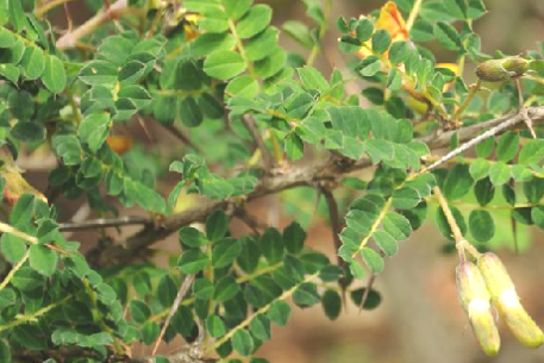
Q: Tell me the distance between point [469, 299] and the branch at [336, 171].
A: About 5.4 centimeters
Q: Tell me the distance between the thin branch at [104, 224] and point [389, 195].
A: About 7.9 centimeters
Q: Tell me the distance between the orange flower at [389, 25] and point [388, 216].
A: About 5.8 centimeters
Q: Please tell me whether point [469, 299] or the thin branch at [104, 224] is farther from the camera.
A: The thin branch at [104, 224]
